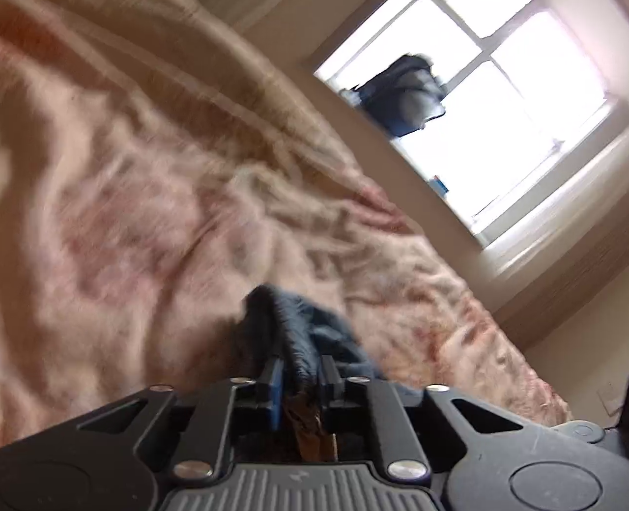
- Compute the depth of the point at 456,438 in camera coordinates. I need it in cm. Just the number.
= 6.6
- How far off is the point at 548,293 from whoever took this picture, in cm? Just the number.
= 164.3
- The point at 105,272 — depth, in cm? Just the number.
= 16.7
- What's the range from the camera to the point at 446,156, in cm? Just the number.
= 230.1
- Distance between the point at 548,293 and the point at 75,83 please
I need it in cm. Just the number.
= 204.1
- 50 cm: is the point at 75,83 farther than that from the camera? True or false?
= False
